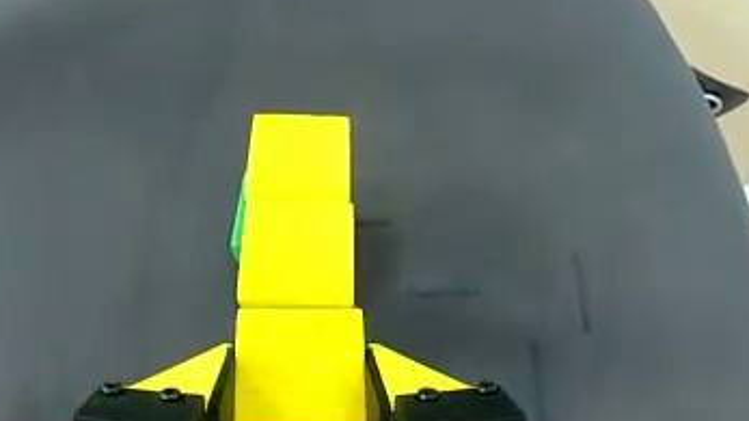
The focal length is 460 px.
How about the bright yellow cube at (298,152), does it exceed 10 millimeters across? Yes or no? Yes
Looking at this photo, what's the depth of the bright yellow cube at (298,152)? 124 millimeters
